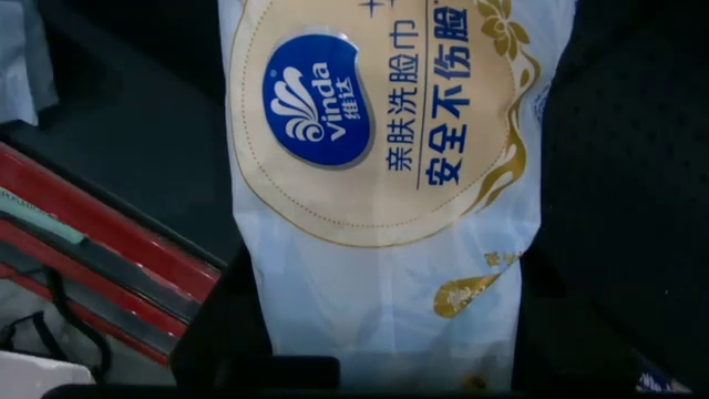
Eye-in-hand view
- Out of the spot at (x=117, y=155) and the spot at (x=168, y=49), which one is the farther away? Tell me briefly.
- The spot at (x=168, y=49) is further away.
- How far does the spot at (x=638, y=43) sit from the spot at (x=141, y=50)? Tell me briefly.
- ~19 in
- How far does the camera sit from the spot at (x=45, y=205)? Tell me briefly.
- Depth: 12 in.
- How far away from the viewer does the spot at (x=141, y=50) sit? Tell me briefly.
- Looks like 14 in.
- Find the distance between the spot at (x=45, y=205) and the spot at (x=660, y=58). Tell me briefly.
- Somewhere around 22 in.
